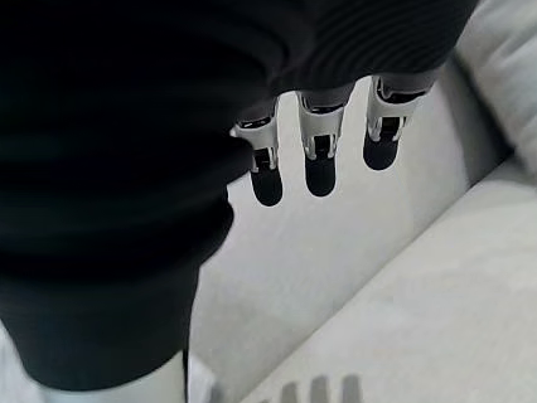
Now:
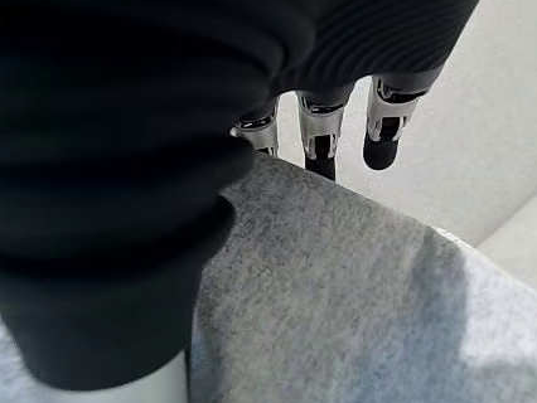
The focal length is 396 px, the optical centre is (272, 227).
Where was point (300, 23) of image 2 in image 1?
on the gripper
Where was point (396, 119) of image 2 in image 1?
on the gripper
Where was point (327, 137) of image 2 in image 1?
on the gripper
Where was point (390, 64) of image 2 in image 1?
on the gripper
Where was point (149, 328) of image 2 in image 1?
on the gripper
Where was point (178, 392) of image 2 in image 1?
on the gripper
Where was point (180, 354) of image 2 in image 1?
on the gripper
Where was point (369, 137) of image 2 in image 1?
on the gripper
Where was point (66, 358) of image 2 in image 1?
on the gripper
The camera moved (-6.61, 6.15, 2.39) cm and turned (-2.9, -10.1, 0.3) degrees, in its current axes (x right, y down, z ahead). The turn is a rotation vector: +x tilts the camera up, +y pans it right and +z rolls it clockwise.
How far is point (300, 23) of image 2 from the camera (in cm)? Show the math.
Match in image 1: it moves with the camera, so can't triangulate
Depth ≈ 6.6 cm
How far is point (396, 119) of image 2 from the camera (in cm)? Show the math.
Match in image 1: it moves with the camera, so can't triangulate
Depth ≈ 14.4 cm
